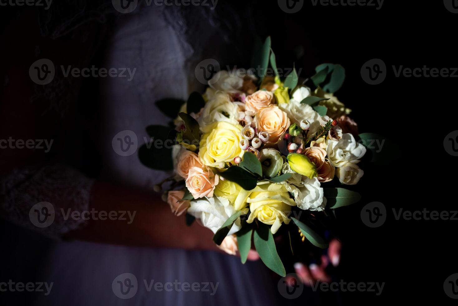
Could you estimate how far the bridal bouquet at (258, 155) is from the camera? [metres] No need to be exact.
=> about 0.37 metres
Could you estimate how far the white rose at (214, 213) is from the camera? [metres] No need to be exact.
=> about 0.39 metres
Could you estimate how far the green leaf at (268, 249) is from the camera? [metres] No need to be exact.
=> about 0.41 metres
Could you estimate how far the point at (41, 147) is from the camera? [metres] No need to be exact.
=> about 0.52 metres
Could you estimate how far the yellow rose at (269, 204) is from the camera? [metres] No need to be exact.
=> about 0.37 metres
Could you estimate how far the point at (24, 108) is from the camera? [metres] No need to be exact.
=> about 0.48 metres
